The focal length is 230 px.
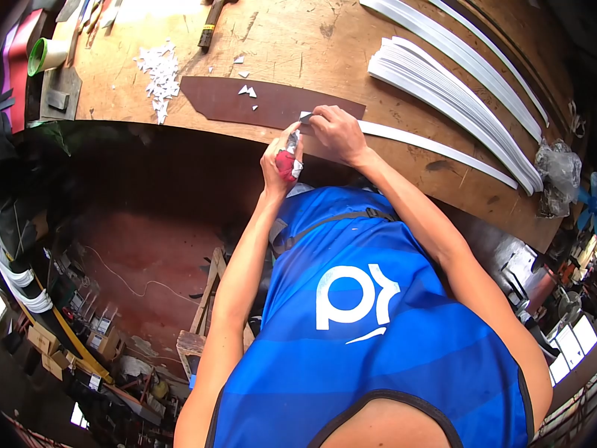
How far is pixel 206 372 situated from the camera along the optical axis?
0.235 m

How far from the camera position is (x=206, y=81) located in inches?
15.94

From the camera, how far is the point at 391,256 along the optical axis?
0.305 metres

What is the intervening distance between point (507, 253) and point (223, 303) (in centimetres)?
295.9

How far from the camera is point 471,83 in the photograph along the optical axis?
1.293 ft

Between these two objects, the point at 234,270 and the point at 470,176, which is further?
the point at 470,176

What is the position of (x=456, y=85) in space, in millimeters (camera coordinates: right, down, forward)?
(396, -349, 396)

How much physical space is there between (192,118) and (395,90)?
18.51 inches

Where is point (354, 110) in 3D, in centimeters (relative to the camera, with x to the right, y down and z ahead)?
(12.4, -25.1, 45.3)

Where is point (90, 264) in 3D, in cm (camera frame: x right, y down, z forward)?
(-211.7, 40.8, 158.3)

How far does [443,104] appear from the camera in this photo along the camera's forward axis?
415 millimetres

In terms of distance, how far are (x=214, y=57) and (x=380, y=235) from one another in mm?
490

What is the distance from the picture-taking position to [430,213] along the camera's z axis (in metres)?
0.325

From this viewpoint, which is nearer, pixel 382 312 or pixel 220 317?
pixel 382 312

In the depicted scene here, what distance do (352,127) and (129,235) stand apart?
5.794 feet

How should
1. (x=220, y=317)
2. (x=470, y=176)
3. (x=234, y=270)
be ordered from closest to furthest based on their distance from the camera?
1. (x=220, y=317)
2. (x=234, y=270)
3. (x=470, y=176)

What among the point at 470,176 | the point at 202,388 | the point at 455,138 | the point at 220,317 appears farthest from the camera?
the point at 470,176

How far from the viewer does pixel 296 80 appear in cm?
42.0

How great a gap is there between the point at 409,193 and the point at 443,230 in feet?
0.286

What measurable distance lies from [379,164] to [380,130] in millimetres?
140

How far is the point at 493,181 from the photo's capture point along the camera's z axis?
0.541 m

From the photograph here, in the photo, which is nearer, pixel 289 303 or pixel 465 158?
pixel 289 303

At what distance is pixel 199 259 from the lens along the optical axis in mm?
1575
